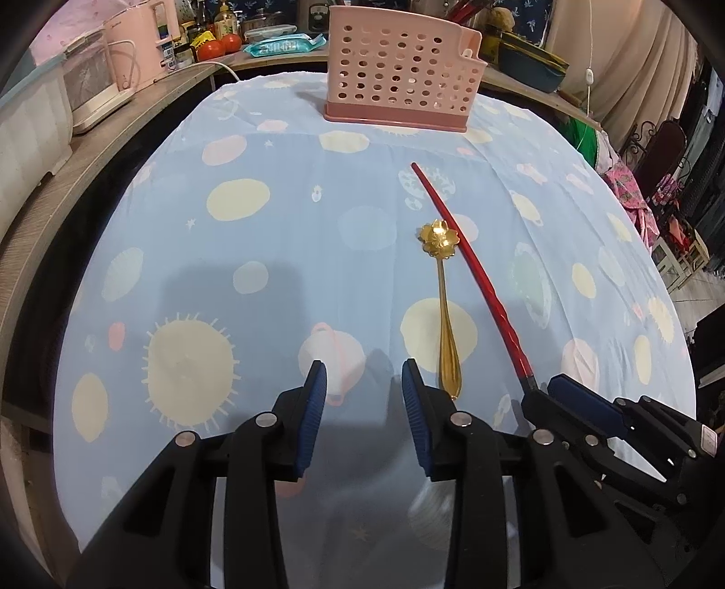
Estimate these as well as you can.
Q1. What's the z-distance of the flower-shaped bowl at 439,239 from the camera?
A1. approximately 18.3 centimetres

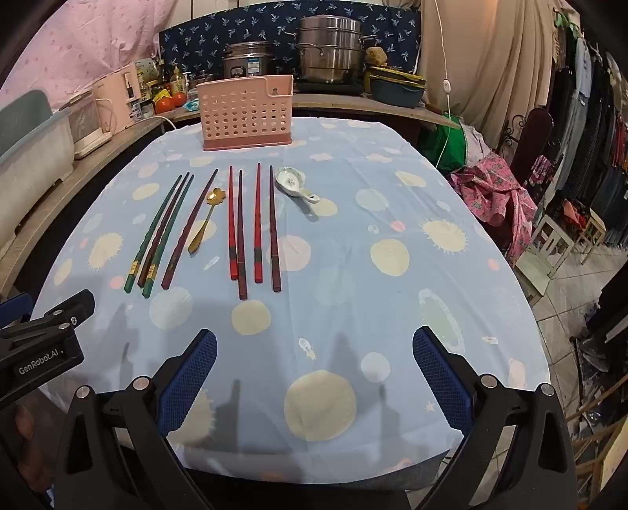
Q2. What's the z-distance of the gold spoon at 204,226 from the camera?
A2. approximately 27.3 centimetres

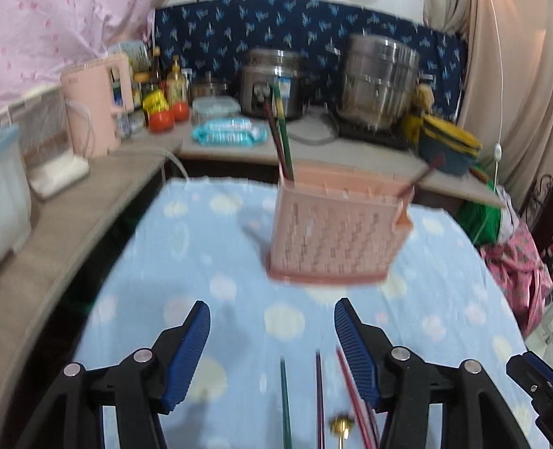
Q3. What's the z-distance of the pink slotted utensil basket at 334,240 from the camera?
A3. approximately 30.9 centimetres

